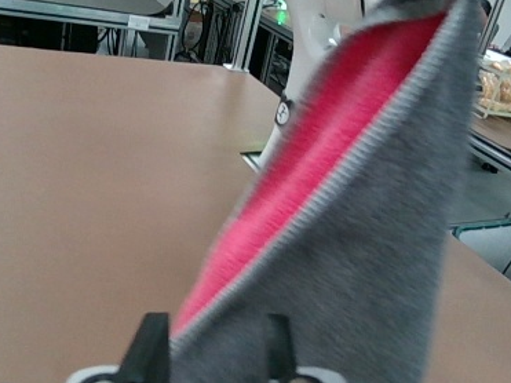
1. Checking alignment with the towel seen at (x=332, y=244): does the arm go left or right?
right
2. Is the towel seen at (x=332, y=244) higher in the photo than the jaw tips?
yes
